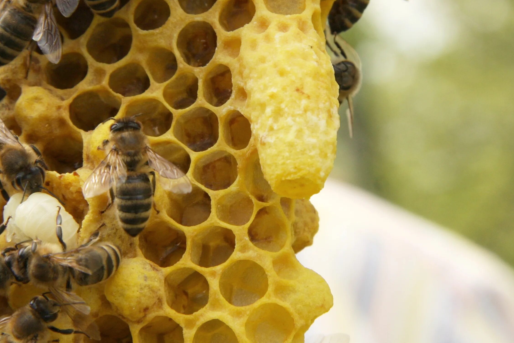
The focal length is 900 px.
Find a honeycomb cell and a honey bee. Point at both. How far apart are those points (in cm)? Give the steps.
Honeycomb cell: pixel (92, 108), depth ≈ 10.7 cm
Honey bee: pixel (132, 175), depth ≈ 9.3 cm
Offset in the image plane ≈ 1.0 cm
Depth offset = 10.7 − 9.3 = 1.4 cm
Distance = √(offset in the image plane² + depth offset²) = √(1.0² + 1.4²) = 1.7 cm
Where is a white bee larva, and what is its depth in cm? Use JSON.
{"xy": [38, 220], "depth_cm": 9.3}
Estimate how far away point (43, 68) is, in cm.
10.6
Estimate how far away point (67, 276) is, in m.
0.09
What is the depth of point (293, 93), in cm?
9.1
